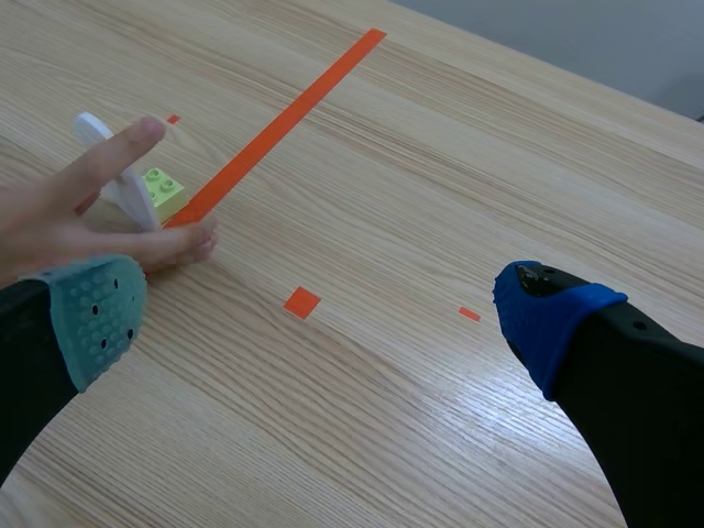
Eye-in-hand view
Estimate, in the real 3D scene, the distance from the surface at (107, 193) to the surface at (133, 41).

Around 0.201 meters, point to point.

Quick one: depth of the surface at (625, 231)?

I'd estimate 0.364 meters.

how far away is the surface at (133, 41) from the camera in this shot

Around 0.434 meters.

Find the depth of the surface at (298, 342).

Somewhere near 0.289 meters.

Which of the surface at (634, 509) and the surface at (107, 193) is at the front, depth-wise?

It looks like the surface at (634, 509) is nearer.

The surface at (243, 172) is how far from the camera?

Approximately 0.360 meters.

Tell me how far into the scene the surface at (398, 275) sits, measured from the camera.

Its depth is about 0.322 meters.

